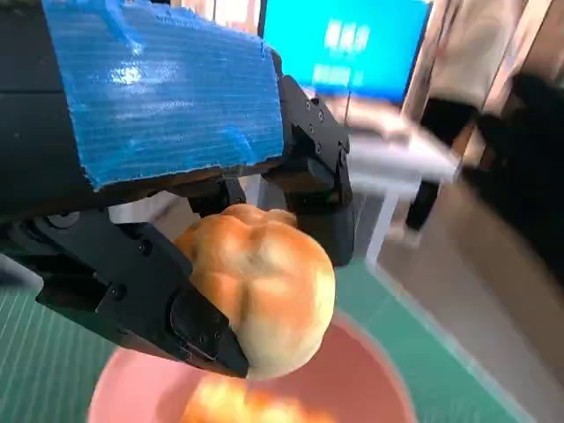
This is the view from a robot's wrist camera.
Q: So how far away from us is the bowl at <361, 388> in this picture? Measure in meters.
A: About 0.269 meters.
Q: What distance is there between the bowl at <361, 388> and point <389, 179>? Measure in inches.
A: About 33.1 inches.
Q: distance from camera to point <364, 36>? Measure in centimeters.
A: About 111.4 centimeters.
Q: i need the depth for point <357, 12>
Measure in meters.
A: About 1.072 meters.
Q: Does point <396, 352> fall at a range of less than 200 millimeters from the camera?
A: No.
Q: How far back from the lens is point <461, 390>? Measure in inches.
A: About 13.8 inches.
